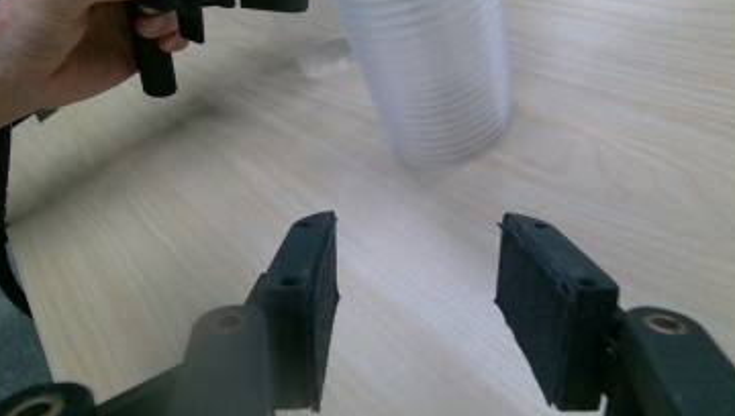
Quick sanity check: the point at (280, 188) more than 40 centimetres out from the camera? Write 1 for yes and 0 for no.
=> 0
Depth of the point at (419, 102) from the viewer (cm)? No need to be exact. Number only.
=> 20
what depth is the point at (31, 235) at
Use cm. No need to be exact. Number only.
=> 32
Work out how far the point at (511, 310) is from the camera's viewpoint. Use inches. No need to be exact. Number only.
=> 4
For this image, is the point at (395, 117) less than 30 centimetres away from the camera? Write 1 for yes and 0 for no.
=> 1
